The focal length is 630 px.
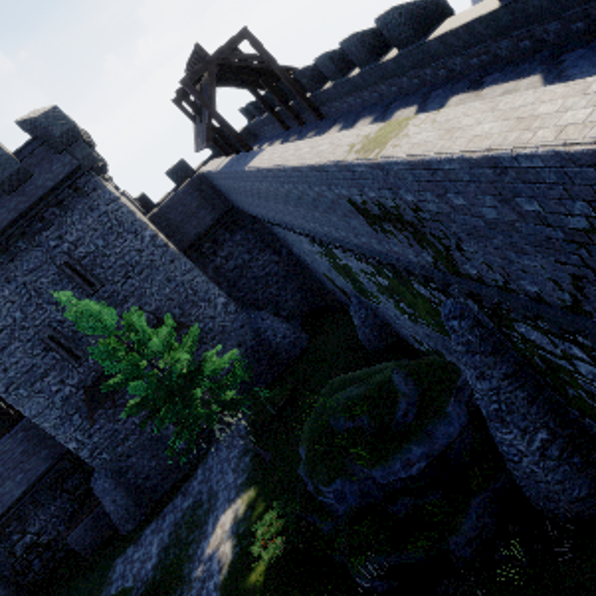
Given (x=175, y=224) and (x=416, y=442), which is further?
(x=175, y=224)

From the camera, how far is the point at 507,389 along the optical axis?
1380 centimetres

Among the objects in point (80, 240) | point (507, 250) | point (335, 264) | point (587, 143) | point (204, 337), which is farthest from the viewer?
point (204, 337)

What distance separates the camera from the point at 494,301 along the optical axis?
992 cm

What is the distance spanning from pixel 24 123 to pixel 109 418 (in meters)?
14.5

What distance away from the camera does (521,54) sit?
10.6 m

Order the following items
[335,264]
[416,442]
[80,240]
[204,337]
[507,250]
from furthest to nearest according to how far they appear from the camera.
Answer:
[204,337], [80,240], [335,264], [416,442], [507,250]

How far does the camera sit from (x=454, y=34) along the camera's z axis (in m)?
11.8

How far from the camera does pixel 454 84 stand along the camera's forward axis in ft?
42.3

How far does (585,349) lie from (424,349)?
15828 mm

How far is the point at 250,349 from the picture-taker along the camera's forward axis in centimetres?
3536

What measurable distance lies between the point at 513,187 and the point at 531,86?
4523 mm

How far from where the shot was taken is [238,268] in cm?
3738

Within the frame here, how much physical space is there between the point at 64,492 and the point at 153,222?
14.9 m

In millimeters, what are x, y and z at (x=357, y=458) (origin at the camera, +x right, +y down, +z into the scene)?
(1781, 4357, 18569)

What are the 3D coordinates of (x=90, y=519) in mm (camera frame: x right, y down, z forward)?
(-9860, 10644, 36416)

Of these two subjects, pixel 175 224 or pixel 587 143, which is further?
pixel 175 224

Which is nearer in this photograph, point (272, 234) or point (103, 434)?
point (103, 434)

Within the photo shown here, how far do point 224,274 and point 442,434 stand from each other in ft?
72.7

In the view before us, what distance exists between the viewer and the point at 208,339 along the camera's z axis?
3476 cm

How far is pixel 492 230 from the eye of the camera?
22.8ft

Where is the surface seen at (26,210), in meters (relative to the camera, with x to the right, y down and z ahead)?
(-11.97, -4.21, 31.36)

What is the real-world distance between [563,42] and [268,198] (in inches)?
502
